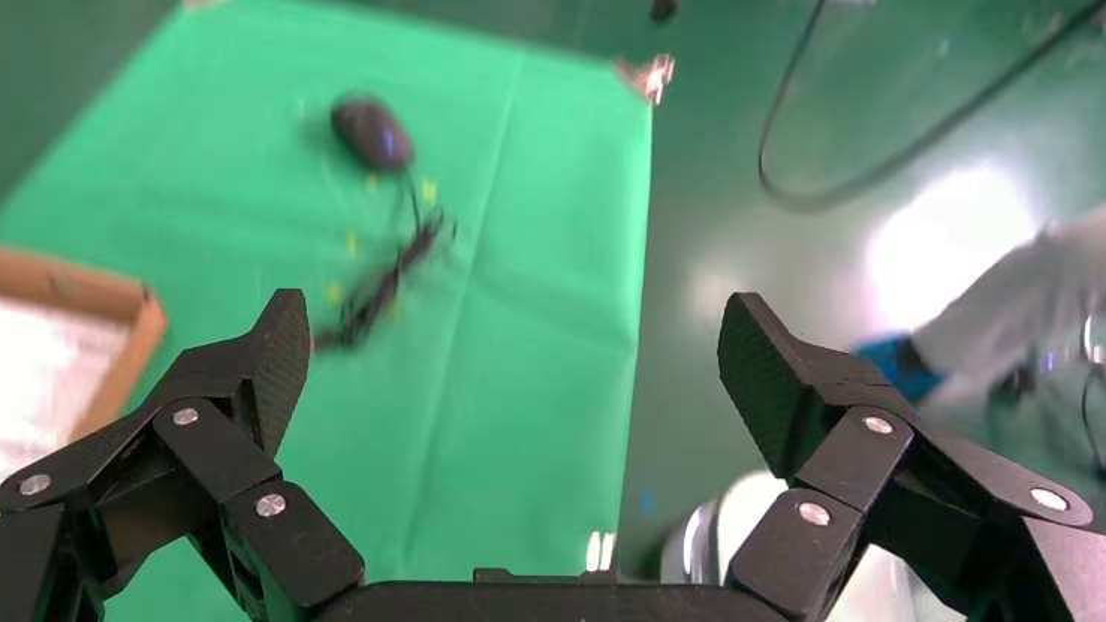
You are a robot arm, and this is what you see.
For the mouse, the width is 0.05 m.
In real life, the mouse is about 0.09 m long.
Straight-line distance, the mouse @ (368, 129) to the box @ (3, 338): 0.35 m.
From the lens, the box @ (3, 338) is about 0.50 m away.
